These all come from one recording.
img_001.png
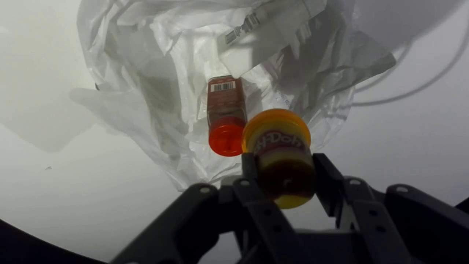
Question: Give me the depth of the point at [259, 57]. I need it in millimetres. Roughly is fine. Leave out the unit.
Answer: 278

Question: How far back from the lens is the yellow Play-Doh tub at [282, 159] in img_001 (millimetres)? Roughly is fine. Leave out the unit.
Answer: 145

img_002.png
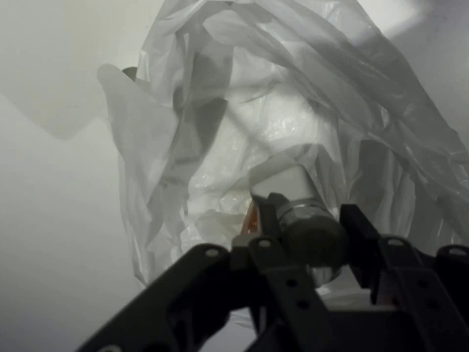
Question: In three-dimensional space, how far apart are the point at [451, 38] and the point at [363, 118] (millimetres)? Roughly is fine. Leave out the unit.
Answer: 81

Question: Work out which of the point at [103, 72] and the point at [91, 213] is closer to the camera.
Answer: point at [103, 72]

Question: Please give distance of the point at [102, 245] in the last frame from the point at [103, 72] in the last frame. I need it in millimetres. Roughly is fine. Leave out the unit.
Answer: 209

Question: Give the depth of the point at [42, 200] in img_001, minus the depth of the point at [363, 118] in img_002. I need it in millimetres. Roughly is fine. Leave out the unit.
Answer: 210

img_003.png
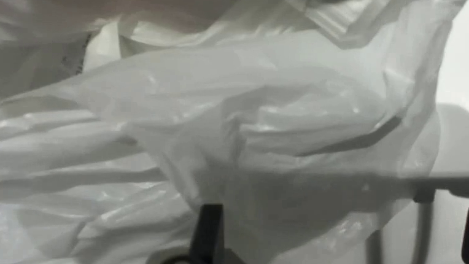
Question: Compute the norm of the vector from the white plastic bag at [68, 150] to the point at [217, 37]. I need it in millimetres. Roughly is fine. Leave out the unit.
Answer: 69

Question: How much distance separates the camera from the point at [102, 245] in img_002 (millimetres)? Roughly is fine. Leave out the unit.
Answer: 428

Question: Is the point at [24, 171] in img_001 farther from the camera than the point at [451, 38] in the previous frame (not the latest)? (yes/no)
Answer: yes

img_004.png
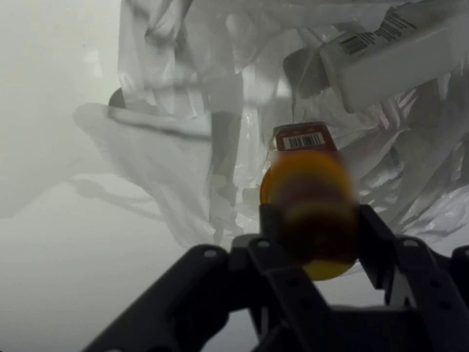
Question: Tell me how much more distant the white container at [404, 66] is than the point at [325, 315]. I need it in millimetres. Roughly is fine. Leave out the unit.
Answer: 125

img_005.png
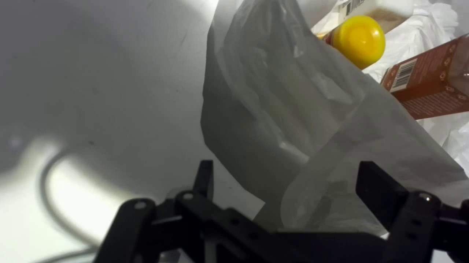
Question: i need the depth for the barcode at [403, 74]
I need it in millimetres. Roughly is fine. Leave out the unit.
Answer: 219

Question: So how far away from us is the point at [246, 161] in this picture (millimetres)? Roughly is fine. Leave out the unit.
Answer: 224

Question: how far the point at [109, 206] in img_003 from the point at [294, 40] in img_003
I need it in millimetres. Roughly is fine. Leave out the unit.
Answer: 101

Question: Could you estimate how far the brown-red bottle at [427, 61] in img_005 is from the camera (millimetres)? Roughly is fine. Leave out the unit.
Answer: 202

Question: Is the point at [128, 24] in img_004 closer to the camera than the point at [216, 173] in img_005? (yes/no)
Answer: no

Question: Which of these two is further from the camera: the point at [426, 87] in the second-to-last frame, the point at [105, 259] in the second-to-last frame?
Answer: point at [105, 259] in the second-to-last frame

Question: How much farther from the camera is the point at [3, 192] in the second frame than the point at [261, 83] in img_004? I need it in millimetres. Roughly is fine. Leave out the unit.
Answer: 142

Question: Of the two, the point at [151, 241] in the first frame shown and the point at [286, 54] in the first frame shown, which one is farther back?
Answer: point at [286, 54] in the first frame shown

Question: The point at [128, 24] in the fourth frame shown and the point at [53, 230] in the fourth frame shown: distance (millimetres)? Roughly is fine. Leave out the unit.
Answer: 237

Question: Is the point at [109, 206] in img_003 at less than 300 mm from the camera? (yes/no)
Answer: yes

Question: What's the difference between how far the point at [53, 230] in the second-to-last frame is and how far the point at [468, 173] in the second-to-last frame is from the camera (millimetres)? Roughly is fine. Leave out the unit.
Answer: 102

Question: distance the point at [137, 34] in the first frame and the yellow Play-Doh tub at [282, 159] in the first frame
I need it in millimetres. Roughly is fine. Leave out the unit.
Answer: 248

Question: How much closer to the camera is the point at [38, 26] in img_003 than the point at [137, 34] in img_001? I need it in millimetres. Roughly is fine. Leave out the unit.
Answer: 112

